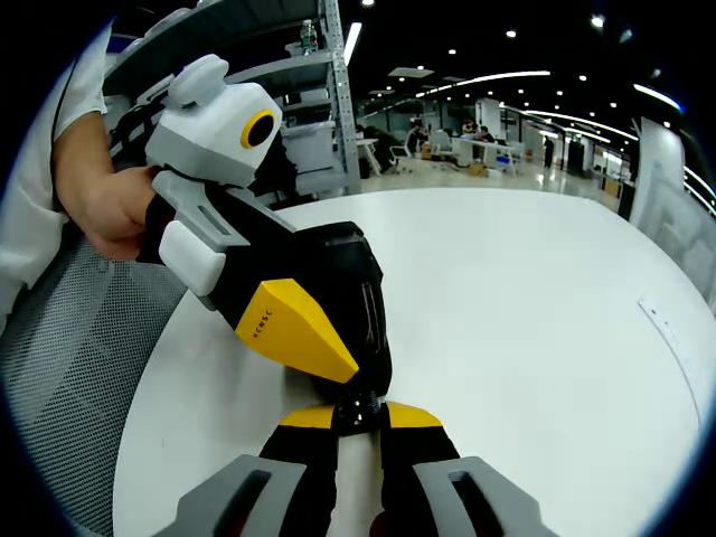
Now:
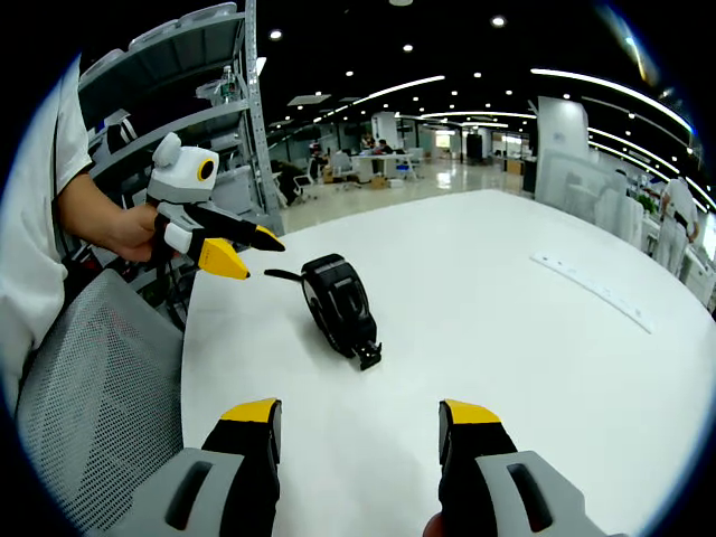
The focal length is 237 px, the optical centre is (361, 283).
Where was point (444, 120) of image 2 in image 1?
[548, 120]
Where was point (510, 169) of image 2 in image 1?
[608, 189]
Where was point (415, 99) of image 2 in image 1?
[520, 91]
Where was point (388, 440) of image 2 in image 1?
out of view
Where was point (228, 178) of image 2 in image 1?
[308, 131]
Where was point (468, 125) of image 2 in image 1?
[571, 132]
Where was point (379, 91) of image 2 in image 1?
[484, 75]
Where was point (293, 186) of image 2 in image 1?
[389, 155]
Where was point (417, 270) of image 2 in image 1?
[493, 280]
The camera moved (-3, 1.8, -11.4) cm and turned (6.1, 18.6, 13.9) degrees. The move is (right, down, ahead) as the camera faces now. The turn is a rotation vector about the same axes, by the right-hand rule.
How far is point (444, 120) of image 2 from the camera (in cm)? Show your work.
In image 1: (548, 120)
Lens distortion: too large to triangulate
Estimated depth ≈ 476.3 cm
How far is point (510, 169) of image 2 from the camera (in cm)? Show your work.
In image 1: (608, 189)
Lens distortion: too large to triangulate
Estimated depth ≈ 428.4 cm
